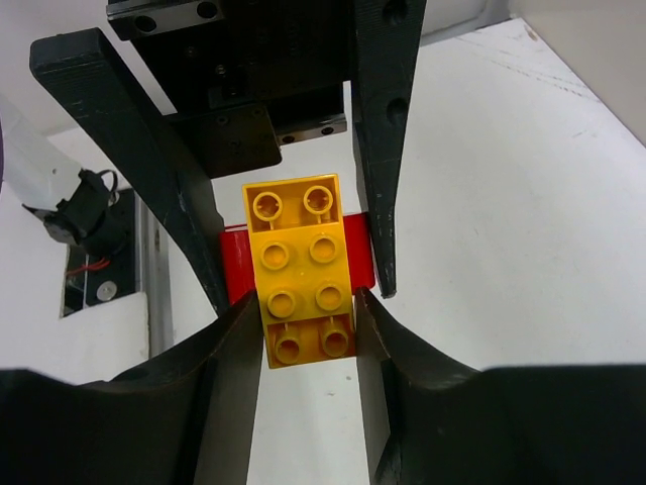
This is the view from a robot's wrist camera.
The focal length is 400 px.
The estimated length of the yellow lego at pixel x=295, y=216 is 6.3 cm.
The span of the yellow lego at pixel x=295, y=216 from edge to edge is 3.1 cm.
